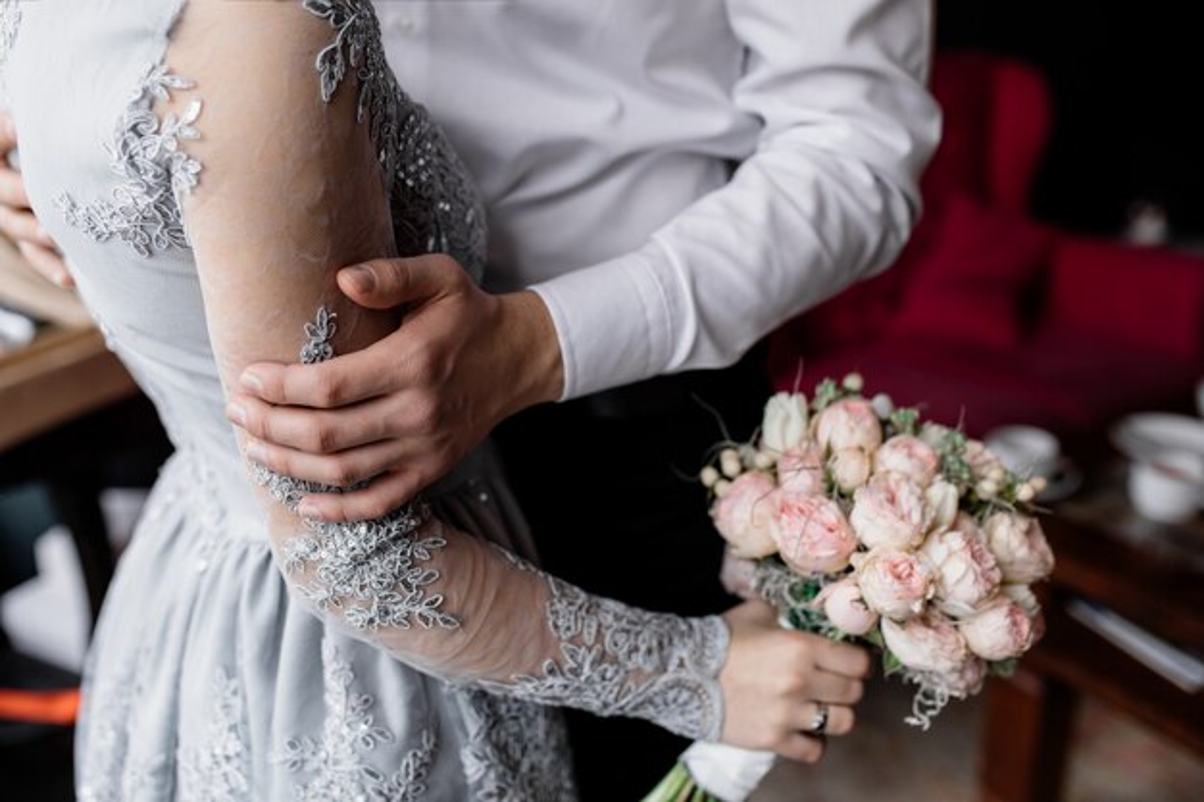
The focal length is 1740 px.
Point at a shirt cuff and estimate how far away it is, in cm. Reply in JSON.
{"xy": [612, 322], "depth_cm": 92.3}
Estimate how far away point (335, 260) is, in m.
0.756
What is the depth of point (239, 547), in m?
0.977
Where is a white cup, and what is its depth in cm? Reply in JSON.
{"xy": [1026, 449], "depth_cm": 195.6}
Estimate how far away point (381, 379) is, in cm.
79.1
